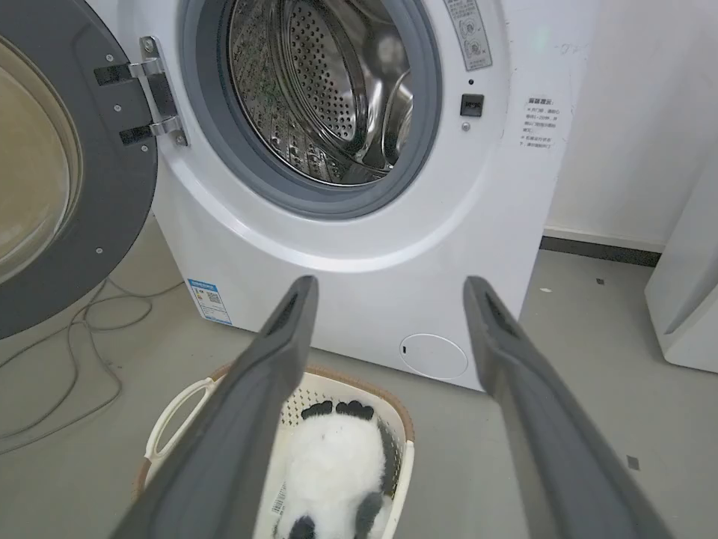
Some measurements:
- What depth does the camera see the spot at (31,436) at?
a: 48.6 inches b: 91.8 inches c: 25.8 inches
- c
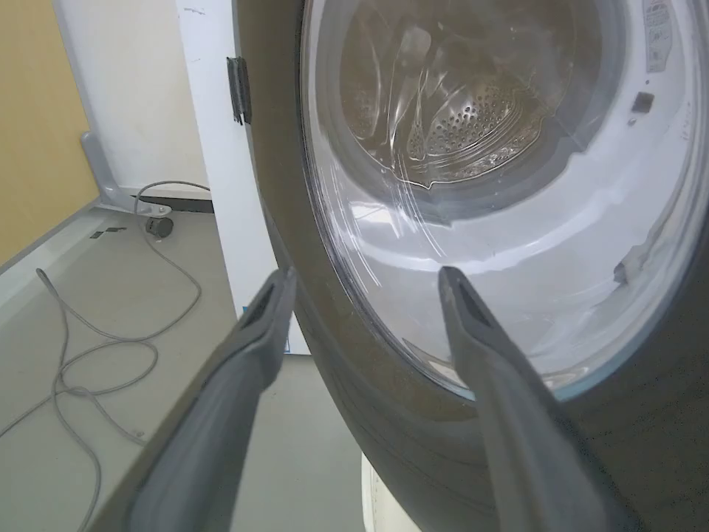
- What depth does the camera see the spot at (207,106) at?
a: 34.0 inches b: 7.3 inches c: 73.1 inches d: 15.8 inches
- d
